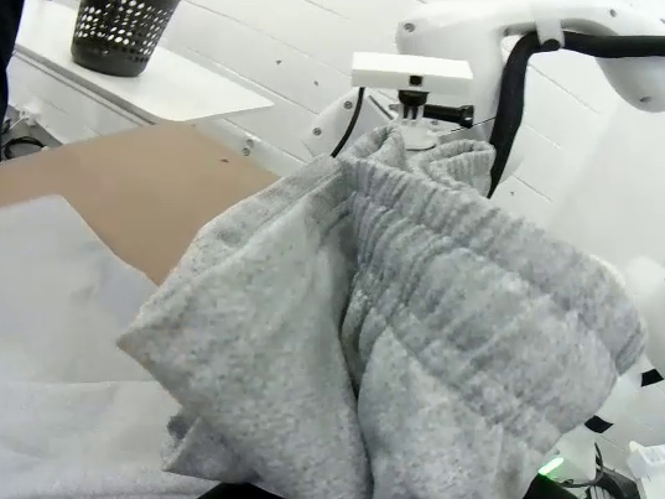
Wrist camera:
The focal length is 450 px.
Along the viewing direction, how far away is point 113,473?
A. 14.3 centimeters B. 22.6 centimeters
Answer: B. 22.6 centimeters
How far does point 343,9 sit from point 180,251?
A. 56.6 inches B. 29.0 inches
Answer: A. 56.6 inches
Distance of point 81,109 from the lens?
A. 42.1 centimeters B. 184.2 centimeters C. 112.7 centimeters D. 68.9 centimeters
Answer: B. 184.2 centimeters
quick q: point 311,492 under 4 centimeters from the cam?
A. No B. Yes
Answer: A. No
